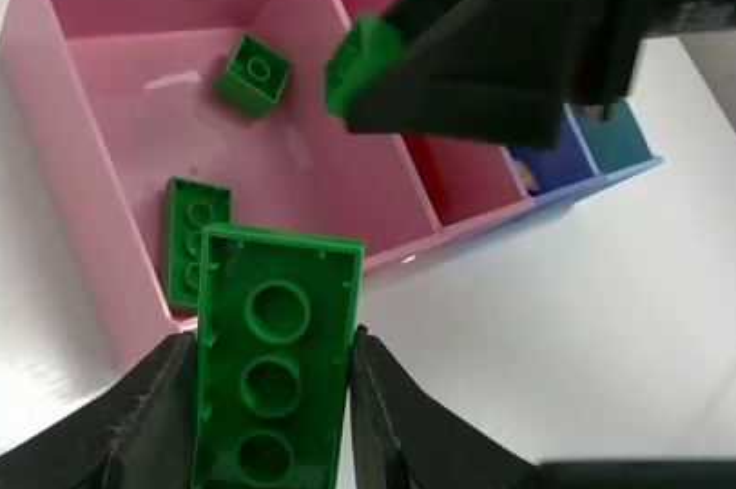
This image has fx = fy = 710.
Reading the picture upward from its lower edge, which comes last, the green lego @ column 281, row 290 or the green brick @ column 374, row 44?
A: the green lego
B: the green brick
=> B
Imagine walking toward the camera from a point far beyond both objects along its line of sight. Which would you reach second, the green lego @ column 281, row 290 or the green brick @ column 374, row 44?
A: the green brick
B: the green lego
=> B
